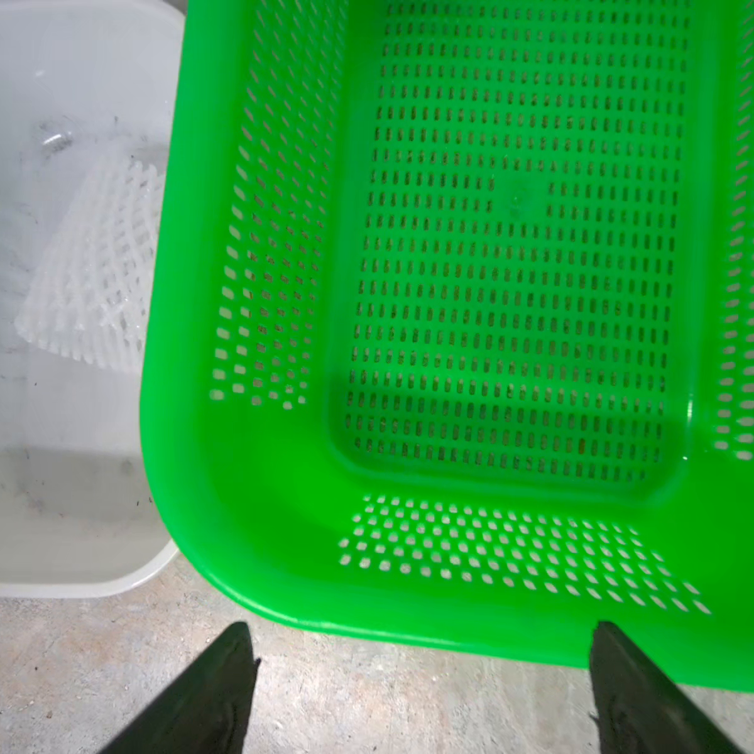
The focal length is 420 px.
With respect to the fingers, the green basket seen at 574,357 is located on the right.
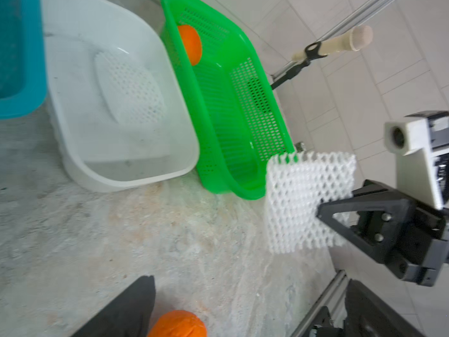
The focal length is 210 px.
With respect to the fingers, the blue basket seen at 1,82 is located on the left.
